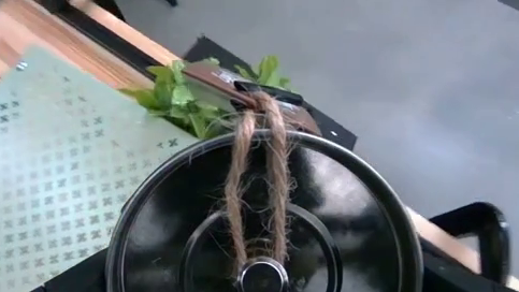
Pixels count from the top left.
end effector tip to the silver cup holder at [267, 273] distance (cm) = 2.5
